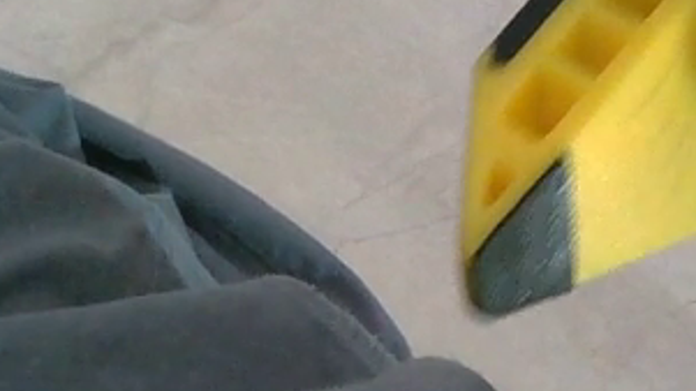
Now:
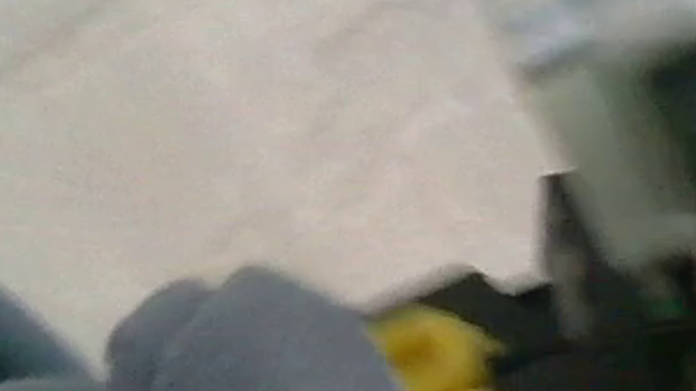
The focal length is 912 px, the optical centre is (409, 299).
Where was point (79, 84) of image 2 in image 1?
[268, 15]
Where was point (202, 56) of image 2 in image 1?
out of view
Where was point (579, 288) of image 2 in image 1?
moved
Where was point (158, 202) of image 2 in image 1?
[353, 108]
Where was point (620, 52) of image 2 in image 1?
moved
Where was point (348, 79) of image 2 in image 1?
out of view
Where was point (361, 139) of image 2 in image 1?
hidden
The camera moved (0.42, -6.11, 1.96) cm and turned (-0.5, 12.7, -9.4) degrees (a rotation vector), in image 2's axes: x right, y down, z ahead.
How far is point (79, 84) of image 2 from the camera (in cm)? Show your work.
Match in image 1: (268, 15)
Lens distortion: small
Corrected for the turn = (268, 15) rotated by (0.5, -12.7, 9.4) degrees = (104, -47)
Shift in y = -47 - 84 = -131 px
Pixels from centre = -47 - 299 = -346 px
Depth = (focal length * move down - pixels from centre * move ahead) / shift = (912 * (-6.11) - (-346) * 1.96) / (-131) = (-5572.32 - (-678.16)) / (-131) = -4894.16 / (-131) = 37.4 cm
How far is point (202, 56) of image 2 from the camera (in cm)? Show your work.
Match in image 1: out of view, so can't triangulate
Estimated depth ~ 42.5 cm
